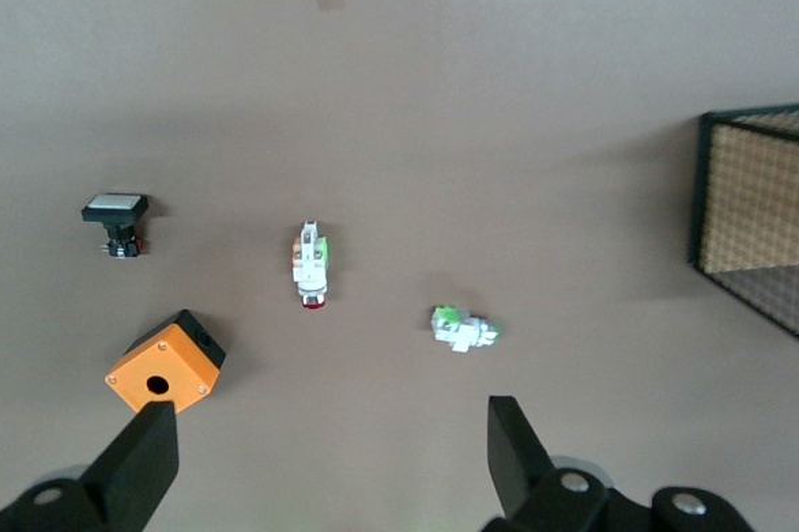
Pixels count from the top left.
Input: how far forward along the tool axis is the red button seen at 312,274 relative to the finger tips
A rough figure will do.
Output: Roughly 33 cm.
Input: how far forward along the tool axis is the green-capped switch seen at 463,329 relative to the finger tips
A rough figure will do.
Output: Roughly 34 cm.
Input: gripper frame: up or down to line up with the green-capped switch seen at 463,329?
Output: The gripper should go down.
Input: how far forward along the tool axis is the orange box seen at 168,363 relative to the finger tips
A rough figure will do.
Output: Roughly 32 cm.
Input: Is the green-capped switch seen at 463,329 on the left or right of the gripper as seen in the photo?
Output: Right, as far as I can tell.
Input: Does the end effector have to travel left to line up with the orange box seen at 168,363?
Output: Yes.
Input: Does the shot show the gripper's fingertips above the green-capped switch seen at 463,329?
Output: No.
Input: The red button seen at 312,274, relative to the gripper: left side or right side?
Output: Pretty sure it's left.
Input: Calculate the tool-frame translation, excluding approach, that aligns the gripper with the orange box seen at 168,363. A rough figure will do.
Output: Move the gripper 18 cm left and 11 cm down.
